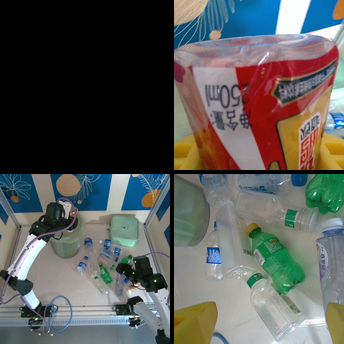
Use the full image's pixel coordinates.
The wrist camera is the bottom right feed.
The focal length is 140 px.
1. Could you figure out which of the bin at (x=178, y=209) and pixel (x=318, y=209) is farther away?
bin at (x=178, y=209)
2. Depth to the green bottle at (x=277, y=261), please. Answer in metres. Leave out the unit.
0.247
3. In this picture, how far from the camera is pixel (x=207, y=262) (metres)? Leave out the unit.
0.366
